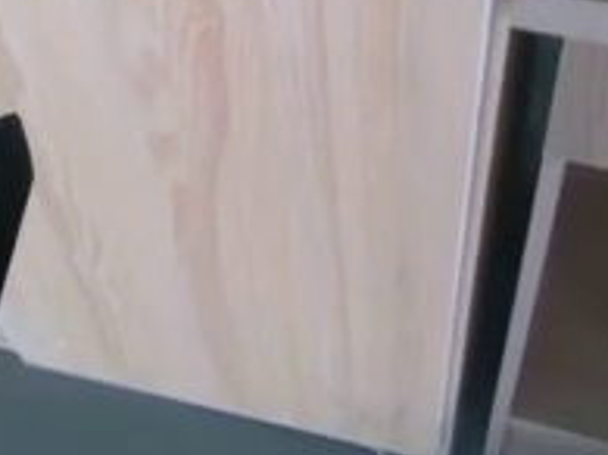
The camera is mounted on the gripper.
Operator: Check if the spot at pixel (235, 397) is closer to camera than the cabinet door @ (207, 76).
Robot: no
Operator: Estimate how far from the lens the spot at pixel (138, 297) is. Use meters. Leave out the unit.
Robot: 0.873
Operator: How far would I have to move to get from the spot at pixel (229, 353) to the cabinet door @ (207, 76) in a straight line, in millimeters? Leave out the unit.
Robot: 359
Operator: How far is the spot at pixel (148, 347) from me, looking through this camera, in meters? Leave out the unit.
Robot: 0.946
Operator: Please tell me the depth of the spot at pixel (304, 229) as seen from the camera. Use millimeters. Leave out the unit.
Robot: 719
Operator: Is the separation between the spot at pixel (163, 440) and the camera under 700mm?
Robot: no
